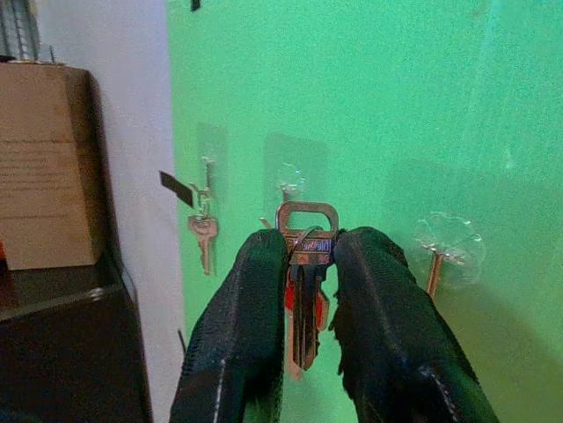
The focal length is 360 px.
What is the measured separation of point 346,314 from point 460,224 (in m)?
0.042

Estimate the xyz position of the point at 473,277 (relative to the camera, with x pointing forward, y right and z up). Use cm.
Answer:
(9.6, 5.2, -1.9)

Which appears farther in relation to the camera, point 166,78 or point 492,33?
point 166,78

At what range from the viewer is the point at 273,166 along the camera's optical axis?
17.6cm

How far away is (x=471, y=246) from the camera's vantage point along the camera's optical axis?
0.312ft

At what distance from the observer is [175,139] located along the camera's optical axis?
1.021 feet

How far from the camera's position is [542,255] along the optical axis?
0.268 feet

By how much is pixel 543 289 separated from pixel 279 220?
74mm

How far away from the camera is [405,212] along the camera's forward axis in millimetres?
111

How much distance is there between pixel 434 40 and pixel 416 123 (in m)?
0.022

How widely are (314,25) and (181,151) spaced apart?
0.192 meters

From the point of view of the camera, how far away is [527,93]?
80 millimetres

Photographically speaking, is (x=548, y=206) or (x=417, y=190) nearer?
(x=548, y=206)

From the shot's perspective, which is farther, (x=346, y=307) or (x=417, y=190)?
(x=417, y=190)

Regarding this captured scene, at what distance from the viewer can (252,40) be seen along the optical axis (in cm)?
17.7

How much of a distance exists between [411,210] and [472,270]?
0.079 feet

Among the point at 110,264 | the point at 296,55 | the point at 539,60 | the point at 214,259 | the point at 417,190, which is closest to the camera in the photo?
the point at 539,60

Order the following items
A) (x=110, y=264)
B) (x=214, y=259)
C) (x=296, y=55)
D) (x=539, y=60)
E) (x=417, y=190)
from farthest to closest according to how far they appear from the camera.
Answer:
(x=110, y=264) > (x=214, y=259) > (x=296, y=55) > (x=417, y=190) > (x=539, y=60)

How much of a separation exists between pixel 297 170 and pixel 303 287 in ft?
0.217

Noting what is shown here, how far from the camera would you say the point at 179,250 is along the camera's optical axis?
13.87 inches

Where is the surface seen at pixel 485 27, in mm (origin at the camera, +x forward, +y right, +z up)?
(85, 49, 43)

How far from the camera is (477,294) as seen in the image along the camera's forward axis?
0.096 metres

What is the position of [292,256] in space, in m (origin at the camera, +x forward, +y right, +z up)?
(0.106, 0.003, -0.014)
